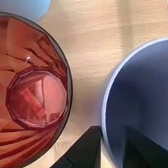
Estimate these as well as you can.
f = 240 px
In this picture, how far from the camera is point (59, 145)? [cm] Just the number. 38.4
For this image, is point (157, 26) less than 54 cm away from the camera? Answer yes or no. yes
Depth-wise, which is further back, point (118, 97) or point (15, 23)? point (118, 97)
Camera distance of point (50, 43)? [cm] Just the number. 13.4
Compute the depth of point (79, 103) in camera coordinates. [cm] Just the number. 24.4
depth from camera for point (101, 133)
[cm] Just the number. 9.7
